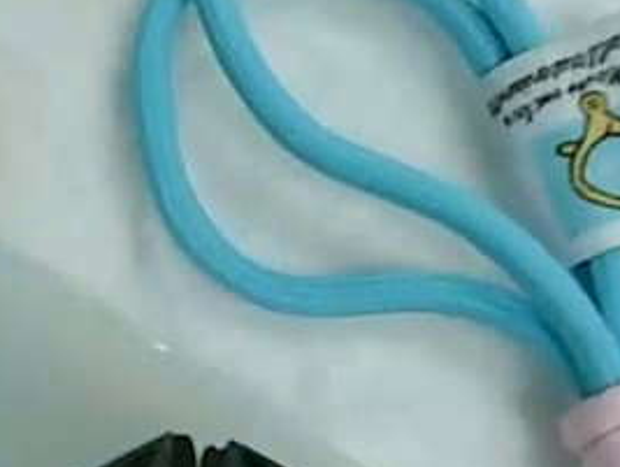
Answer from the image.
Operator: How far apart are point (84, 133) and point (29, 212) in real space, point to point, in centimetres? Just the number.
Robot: 1.9
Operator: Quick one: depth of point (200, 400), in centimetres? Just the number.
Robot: 19.1
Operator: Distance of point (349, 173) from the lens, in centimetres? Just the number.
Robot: 19.3
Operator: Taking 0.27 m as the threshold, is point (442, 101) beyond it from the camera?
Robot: no
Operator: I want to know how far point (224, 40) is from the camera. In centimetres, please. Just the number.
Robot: 19.7
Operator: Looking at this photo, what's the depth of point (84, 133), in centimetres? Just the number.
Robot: 20.4
